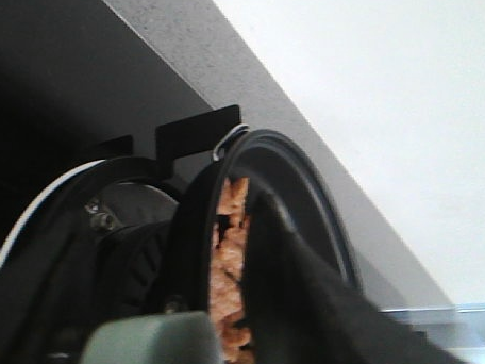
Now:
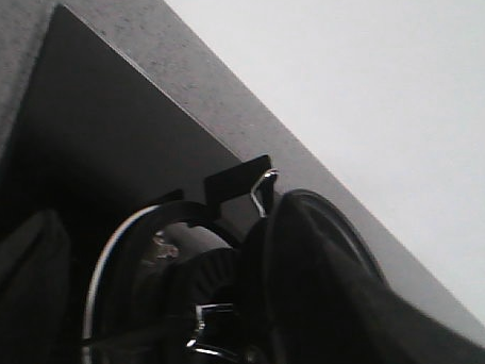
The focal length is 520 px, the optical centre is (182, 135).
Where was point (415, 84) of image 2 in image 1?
[409, 25]
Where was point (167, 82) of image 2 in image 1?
[123, 0]
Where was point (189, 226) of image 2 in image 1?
[135, 185]
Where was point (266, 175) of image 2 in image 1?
[234, 131]
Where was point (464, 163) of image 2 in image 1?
[441, 113]
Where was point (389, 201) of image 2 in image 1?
[356, 145]
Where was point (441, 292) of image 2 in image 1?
[390, 232]
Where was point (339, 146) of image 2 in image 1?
[313, 85]
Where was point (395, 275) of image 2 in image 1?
[350, 219]
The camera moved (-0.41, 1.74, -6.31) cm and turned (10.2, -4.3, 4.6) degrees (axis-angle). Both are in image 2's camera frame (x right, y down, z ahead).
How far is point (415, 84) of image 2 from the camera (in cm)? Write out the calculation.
Same point in image 1: (409, 25)
Lens distortion: small
Corrected for the turn = (409, 25) rotated by (-10.2, 4.3, -4.6) degrees = (445, 97)
Disparity in x = 445 - 415 = 30 px
Pixels from centre = 445 - 182 = 263 px
Depth = (focal length * move right - pixels from centre * move ahead) / disparity = (520 * (-0.41) - 263 * (-6.31)) / 30 = (-213.2 - (-1659.53)) / 30 = 1446.33 / 30 = 48.2 cm
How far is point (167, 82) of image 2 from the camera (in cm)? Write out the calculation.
Same point in image 1: (123, 0)
Lens distortion: small
Corrected for the turn = (123, 0) rotated by (-10.2, 4.3, -4.6) degrees = (157, 99)
Disparity in y = 99 - 82 = 17 px
Pixels from centre = 99 - 135 = -36 px
Depth = (focal length * move down - pixels from centre * move ahead) / disparity = (520 * 1.74 - (-36) * (-6.31)) / 17 = (904.8 - 227.16) / 17 = 677.64 / 17 = 39.9 cm
